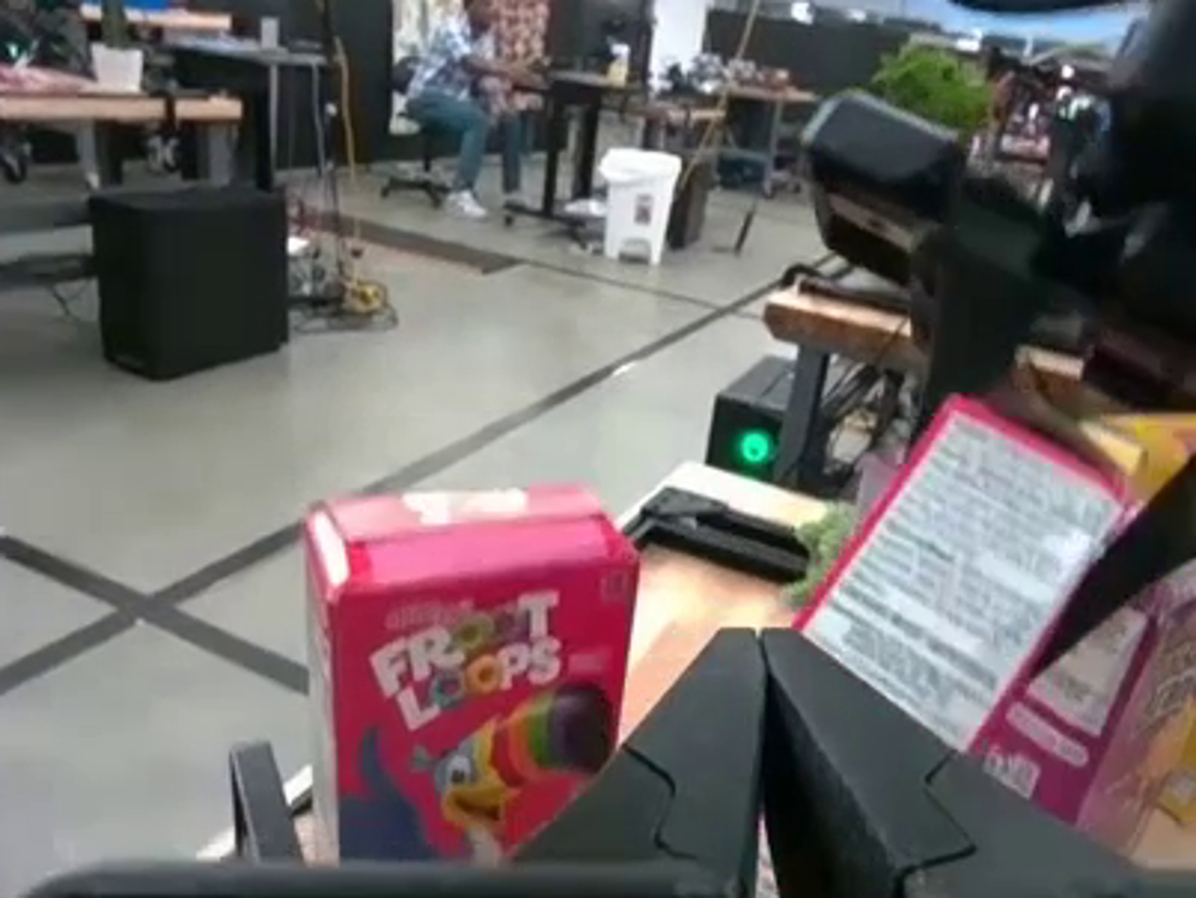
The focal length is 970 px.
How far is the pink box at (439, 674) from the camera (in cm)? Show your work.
Actual size ≈ 7.5 cm
Edge pixels: (315, 679), (627, 667)
Apparent size = √((627 − 315)² + (679 − 667)²) = 312 px
Distance = focal length × actual size / apparent size = 970 × 7.5 / 312 = 23.3 cm
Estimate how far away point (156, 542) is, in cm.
230.3
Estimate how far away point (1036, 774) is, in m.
0.280
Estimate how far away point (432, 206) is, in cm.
591.8
